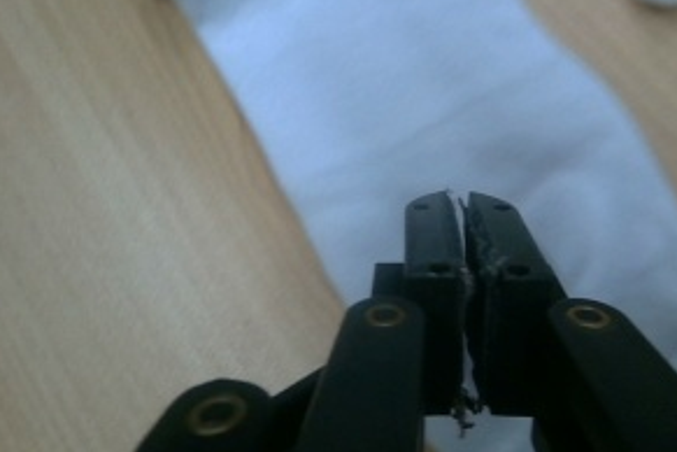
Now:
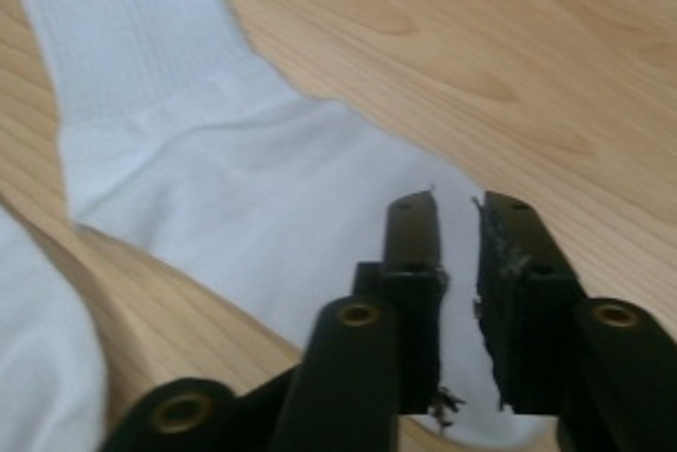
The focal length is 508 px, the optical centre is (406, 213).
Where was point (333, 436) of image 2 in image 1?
on the gripper
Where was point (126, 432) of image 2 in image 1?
on the gripper
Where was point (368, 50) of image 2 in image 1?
out of view
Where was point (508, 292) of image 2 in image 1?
on the gripper
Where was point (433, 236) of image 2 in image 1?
on the gripper
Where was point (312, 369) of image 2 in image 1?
on the gripper
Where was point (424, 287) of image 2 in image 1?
on the gripper
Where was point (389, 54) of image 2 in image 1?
out of view
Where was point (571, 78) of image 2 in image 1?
out of view
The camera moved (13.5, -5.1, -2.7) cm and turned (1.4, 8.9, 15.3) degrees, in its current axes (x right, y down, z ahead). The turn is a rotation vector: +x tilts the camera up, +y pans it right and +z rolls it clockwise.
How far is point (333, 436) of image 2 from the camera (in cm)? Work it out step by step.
Same point in image 1: it moves with the camera, so can't triangulate
Estimated depth ≈ 5.1 cm
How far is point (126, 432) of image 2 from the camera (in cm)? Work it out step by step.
Same point in image 1: it moves with the camera, so can't triangulate
Estimated depth ≈ 5.5 cm
